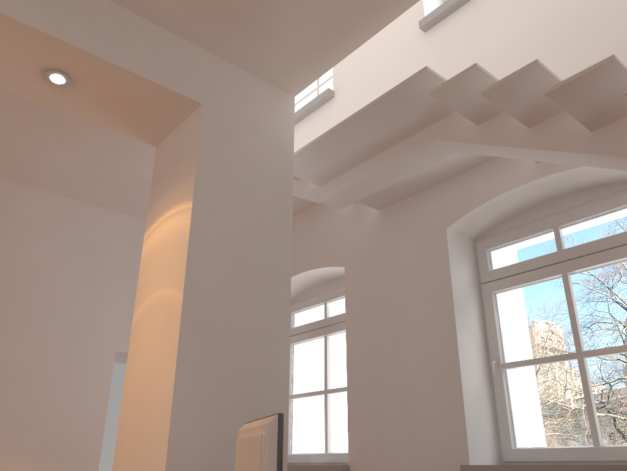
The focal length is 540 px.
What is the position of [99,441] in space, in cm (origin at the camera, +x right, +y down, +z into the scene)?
(-189, 182, 480)

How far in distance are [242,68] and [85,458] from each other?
3555 millimetres

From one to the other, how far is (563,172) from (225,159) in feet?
6.98

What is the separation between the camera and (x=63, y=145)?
443 cm

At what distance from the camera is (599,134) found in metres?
2.61

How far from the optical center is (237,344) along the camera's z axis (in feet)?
9.58

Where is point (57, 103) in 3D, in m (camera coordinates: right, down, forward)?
(-1.54, -0.79, 3.27)

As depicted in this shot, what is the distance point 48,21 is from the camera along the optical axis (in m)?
2.77

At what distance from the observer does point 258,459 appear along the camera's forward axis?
199 cm

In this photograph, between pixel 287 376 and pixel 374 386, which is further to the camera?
pixel 374 386

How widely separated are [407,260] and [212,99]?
6.39 ft

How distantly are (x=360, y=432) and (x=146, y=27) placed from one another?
320 centimetres

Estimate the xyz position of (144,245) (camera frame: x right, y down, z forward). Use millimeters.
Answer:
(-1056, 59, 3400)

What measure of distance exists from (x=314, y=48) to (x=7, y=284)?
132 inches

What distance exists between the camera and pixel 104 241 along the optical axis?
5380 millimetres

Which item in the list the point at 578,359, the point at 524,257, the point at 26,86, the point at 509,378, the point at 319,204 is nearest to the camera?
the point at 26,86

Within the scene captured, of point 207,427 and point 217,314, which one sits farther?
point 217,314

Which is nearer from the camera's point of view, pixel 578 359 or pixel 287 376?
pixel 287 376

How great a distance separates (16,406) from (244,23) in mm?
3578

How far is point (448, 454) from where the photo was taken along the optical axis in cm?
355

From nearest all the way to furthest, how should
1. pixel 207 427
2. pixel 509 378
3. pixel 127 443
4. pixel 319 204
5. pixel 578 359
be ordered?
pixel 207 427, pixel 127 443, pixel 578 359, pixel 509 378, pixel 319 204

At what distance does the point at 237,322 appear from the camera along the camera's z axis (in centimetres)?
296

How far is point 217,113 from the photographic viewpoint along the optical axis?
3.32 m
